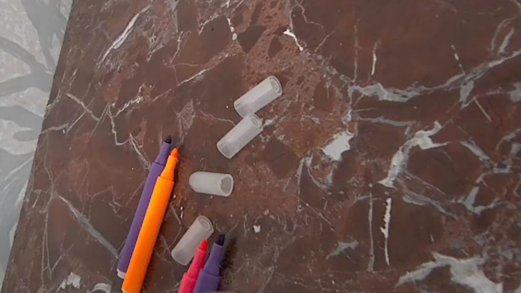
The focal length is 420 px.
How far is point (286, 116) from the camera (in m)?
0.30
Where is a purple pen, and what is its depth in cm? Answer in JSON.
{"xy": [166, 148], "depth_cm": 38.6}
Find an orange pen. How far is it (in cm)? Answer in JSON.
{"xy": [161, 193], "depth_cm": 37.0}
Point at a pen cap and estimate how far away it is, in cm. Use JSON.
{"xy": [266, 90], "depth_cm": 31.0}
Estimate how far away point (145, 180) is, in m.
0.41
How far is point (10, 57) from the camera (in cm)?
74.1
